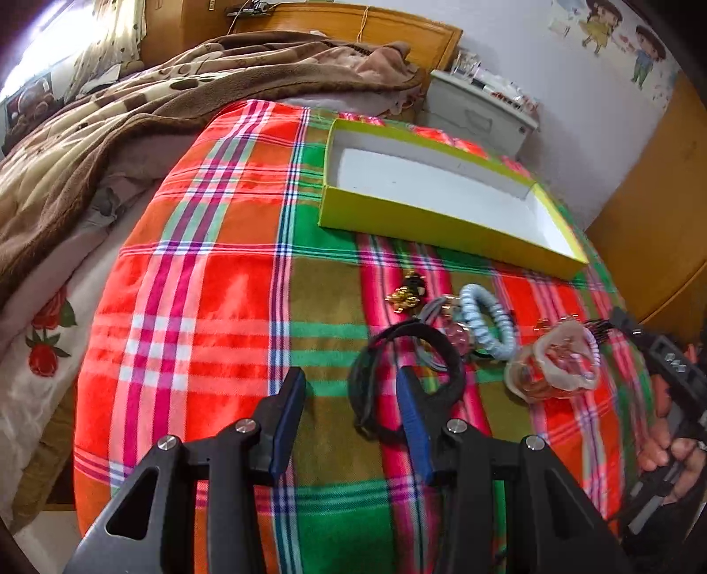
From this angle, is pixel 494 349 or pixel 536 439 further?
pixel 494 349

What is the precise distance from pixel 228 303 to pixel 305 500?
0.108 metres

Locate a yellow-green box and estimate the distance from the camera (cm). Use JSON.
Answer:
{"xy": [446, 230], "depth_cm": 19.0}

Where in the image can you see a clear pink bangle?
[555,371]

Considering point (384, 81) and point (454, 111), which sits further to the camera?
point (454, 111)

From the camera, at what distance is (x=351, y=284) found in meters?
0.165

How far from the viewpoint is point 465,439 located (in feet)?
0.229

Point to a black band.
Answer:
(442, 349)

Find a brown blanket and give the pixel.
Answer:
(111, 128)

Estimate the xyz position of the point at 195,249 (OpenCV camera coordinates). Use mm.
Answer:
(-99, -35, 153)

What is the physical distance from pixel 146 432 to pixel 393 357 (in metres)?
0.136

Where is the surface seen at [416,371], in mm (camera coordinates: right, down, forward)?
(37, 38, 145)

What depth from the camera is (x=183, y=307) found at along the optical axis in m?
0.131

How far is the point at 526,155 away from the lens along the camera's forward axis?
35.07 inches

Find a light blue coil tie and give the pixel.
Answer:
(488, 320)

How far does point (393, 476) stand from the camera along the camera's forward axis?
0.361 ft

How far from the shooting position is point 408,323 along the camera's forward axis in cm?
13.9

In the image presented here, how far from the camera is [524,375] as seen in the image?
0.142 m

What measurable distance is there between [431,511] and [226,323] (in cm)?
14.4

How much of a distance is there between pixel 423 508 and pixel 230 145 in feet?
1.084

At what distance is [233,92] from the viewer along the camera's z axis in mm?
347

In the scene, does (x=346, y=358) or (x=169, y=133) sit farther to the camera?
(x=169, y=133)

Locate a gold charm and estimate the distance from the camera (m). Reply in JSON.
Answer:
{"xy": [404, 298], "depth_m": 0.160}
